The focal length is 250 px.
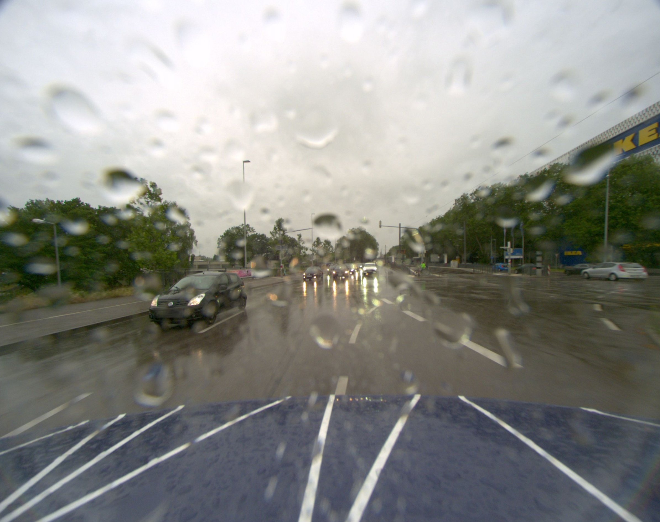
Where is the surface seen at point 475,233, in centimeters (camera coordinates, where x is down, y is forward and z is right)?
(-630, 5940, 3444)

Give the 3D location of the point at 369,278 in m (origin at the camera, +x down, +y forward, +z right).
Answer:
(2.40, 34.48, 5.42)

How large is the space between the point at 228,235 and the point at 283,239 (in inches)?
1728

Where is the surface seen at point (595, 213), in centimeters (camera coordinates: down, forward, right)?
(-703, 3727, 3936)

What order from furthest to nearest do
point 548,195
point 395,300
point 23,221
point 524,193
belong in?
point 524,193 > point 548,195 > point 23,221 > point 395,300

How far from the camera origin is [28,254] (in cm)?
2873

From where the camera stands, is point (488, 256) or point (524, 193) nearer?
point (524, 193)

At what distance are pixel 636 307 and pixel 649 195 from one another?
41.4 meters

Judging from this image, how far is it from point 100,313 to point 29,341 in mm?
3280

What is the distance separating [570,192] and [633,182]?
12991mm

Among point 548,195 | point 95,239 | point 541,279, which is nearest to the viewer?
point 541,279

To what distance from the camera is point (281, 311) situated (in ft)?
30.6

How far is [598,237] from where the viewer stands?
35.7 meters

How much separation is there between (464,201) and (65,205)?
8650cm

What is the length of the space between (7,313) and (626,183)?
60.5m

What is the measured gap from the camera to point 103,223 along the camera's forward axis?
3829cm

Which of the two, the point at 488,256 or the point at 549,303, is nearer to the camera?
the point at 549,303

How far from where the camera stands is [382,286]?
17560mm

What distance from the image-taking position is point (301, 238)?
5024cm

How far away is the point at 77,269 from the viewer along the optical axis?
3150cm

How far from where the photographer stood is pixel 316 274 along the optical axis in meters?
26.7

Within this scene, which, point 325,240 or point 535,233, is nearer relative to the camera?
point 535,233

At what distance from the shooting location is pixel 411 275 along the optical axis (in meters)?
29.0
